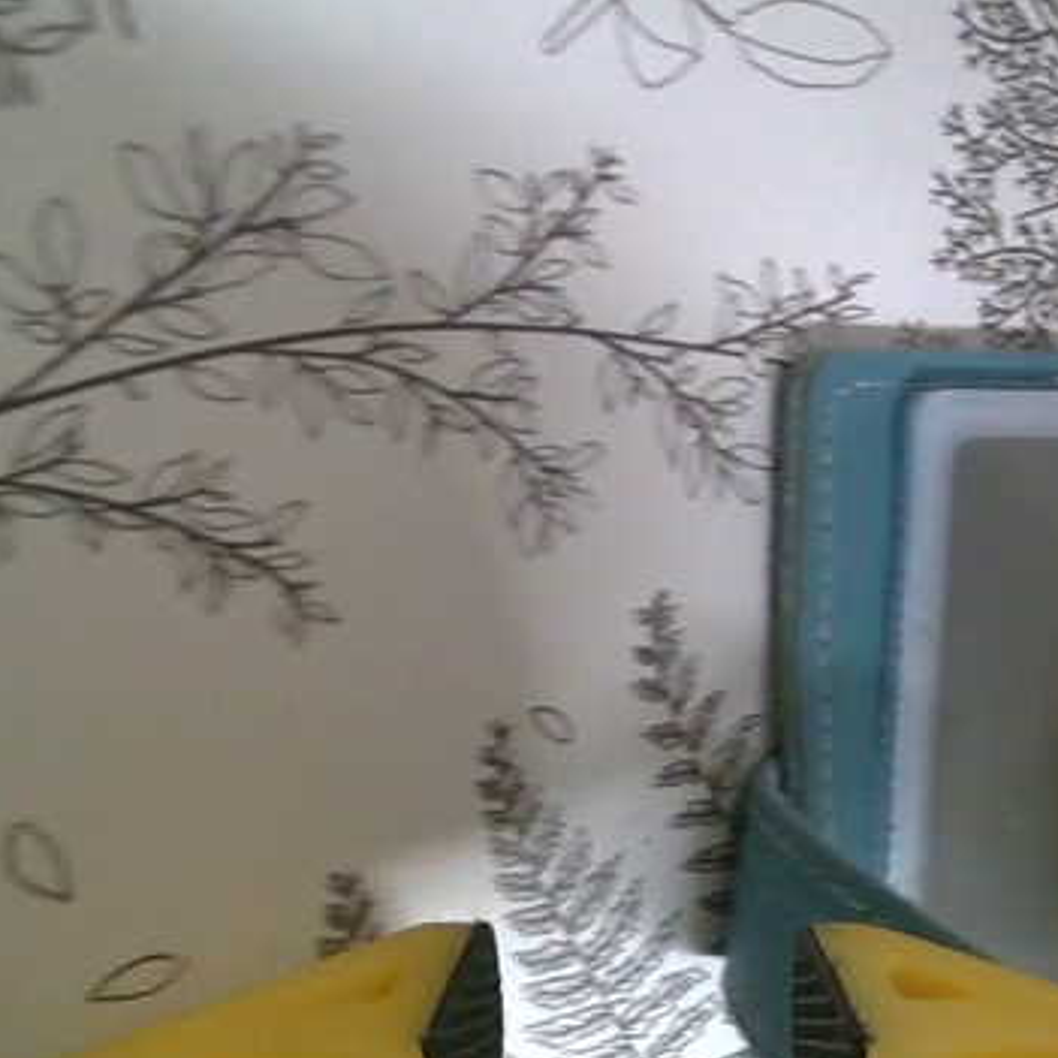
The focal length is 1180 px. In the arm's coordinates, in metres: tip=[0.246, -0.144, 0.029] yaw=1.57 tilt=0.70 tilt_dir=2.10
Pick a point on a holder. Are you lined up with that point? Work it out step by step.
Holder: at (1053, 637)
Where the gripper would land if it went straight down: (532, 903)
Error right in the image ≈ 0.067 m
Error up in the image ≈ 0.018 m
Image right, in the arm's axes = (cos(yaw), sin(yaw)) = (cos(1.57), sin(1.57)) = (0.001, 1.000)
Image up, in the arm's axes = (-sin(yaw), cos(yaw)) = (-1.000, 0.001)
Move = error right × image right + error up × image up = 0.067 × (0.001, 1.000) + 0.018 × (-1.000, 0.001) = (-0.018, 0.067) m
Goal = tip + move = (0.246, -0.144) + (-0.018, 0.067) = (0.228, -0.077) m
Length of the move = √((-0.018)² + 0.067²) = 0.069 m
Lined up (within 0.02 m)? 0.069 ≥ 0.02, so no
